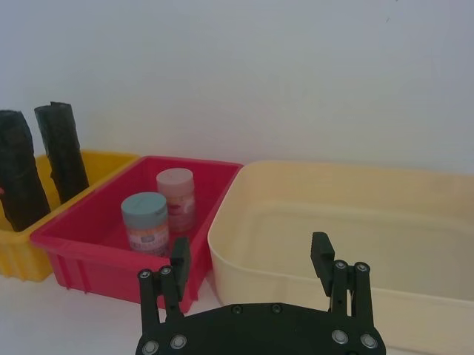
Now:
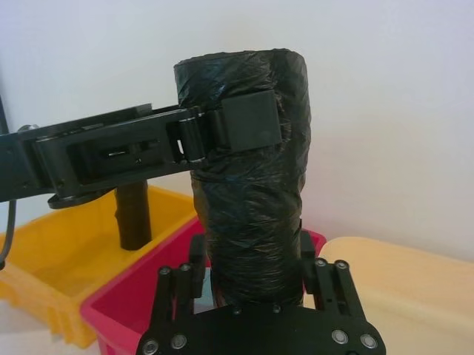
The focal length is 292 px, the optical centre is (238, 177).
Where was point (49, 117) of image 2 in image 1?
out of view
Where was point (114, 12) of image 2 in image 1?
out of view
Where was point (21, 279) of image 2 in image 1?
out of view
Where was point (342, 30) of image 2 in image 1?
out of view
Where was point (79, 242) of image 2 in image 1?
hidden
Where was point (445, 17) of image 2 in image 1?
out of view
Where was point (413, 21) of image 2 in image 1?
out of view
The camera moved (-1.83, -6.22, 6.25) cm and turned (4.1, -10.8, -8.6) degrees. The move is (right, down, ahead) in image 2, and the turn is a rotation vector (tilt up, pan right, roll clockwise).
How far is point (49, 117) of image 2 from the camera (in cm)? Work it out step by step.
In image 1: out of view, so can't triangulate
Estimated depth ≈ 61.9 cm
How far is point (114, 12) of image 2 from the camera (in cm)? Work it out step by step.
In image 1: out of view, so can't triangulate
Estimated depth ≈ 47.3 cm
